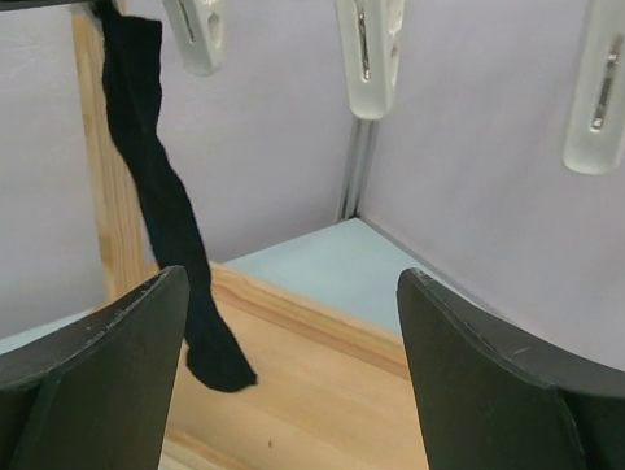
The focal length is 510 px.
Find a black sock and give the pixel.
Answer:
(166, 205)

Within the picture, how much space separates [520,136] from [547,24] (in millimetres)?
135

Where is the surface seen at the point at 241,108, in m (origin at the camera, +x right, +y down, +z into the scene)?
(-0.096, -0.172, 0.681)

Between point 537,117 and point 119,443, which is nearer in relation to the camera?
point 119,443

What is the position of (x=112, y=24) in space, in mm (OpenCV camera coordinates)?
(-81, -85, 198)

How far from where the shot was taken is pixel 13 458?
0.196 ft

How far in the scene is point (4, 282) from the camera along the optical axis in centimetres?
59.4

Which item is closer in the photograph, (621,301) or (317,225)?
(621,301)

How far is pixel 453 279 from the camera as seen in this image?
0.794m

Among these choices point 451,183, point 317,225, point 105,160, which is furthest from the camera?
point 317,225

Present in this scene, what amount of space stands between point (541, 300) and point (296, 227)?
398 millimetres

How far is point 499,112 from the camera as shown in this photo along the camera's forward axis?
66.1 centimetres

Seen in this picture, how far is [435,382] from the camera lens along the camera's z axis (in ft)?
0.372

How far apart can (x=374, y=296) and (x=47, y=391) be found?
0.679m

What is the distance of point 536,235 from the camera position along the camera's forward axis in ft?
2.197

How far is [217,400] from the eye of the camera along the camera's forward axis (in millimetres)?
542

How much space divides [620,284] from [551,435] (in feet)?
2.086

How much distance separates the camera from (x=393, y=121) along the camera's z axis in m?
0.805
